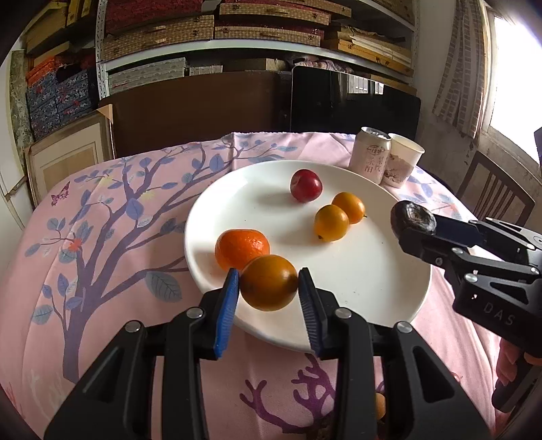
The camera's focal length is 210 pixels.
The white plate at 355,281 vs the red plum at 306,185: is the first one farther from the camera? (yes/no)

no

Which has the lower depth value, the drink can at 371,154 or the mandarin at 241,247?

The mandarin is closer.

How much further from the camera does the paper cup at 403,162 appear to be than the dark brown round fruit at 412,217?

The paper cup at 403,162 sits 159 mm further back.

Say whether the orange fruit at 269,282 is located less than 70 mm from the camera that shot this. (yes/no)

no

Of the two, the point at 97,196 and the point at 161,137, which is closest to the camera?

The point at 97,196 is closer.

For the log: distance between the white plate at 355,281 and the red plum at 306,185?

About 122 mm apart.

Can you tell if the point at 147,142 is more than 600 mm away from the camera? (yes/no)

yes

